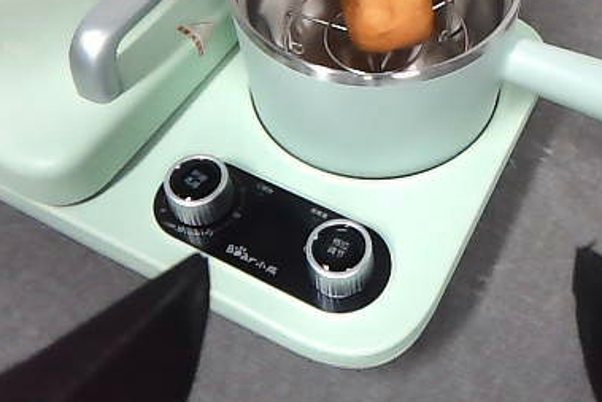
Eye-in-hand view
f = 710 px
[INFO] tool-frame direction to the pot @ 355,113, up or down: Down.
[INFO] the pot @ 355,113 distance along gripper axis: 22 cm.
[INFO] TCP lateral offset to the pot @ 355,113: 2 cm to the left.
